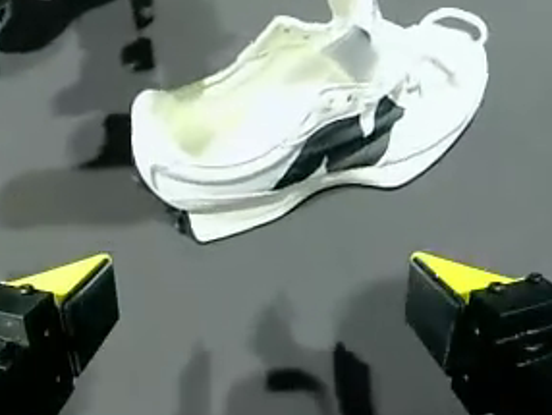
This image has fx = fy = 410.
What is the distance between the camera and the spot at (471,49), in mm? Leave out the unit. 286
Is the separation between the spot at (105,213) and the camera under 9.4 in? No.
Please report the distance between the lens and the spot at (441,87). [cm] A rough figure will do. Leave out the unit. 28
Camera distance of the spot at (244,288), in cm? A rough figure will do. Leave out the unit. 30
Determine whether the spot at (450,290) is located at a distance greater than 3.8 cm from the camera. Yes.
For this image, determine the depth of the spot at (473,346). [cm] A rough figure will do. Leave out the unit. 8
